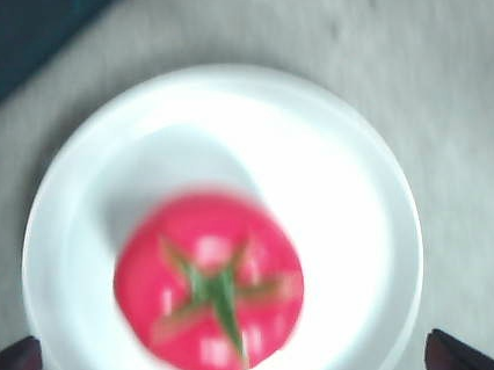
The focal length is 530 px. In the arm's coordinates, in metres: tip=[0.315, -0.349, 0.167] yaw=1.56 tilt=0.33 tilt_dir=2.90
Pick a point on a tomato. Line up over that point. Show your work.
Tomato: pixel (210, 284)
Where the gripper would land: (223, 294)
Error right in the picture ~ -0.005 m
Error up in the picture ~ 0.004 m
Picture right, in the arm's axes = (cos(yaw), sin(yaw)) = (cos(1.56), sin(1.56)) = (0.011, 1.000)
Picture up, in the arm's axes = (-sin(yaw), cos(yaw)) = (-1.000, 0.011)
Move = error right * picture right + error up * picture up = -0.005 * (0.011, 1.000) + 0.004 * (-1.000, 0.011) = (-0.004, -0.005) m
Goal = tip + move = (0.315, -0.349) + (-0.004, -0.005) = (0.311, -0.354) m
Length of the move = sqrt((-0.004)**2 + (-0.005)**2) = 0.006 m
Already lined up (within 0.02 m)? 0.006 < 0.02, so yes
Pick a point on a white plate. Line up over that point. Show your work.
White plate: pixel (259, 132)
Where the gripper would land: (223, 294)
Error right in the picture ~ 0.020 m
Error up in the picture ~ 0.068 m
Picture right, in the arm's axes = (cos(yaw), sin(yaw)) = (cos(1.56), sin(1.56)) = (0.011, 1.000)
Picture up, in the arm's axes = (-sin(yaw), cos(yaw)) = (-1.000, 0.011)
Move = error right * picture right + error up * picture up = 0.020 * (0.011, 1.000) + 0.068 * (-1.000, 0.011) = (-0.068, 0.021) m
Goal = tip + move = (0.315, -0.349) + (-0.068, 0.021) = (0.247, -0.328) m
Length of the move = sqrt((-0.068)**2 + 0.021**2) = 0.071 m
Already lined up (within 0.02 m)? 0.071 >= 0.02, so no
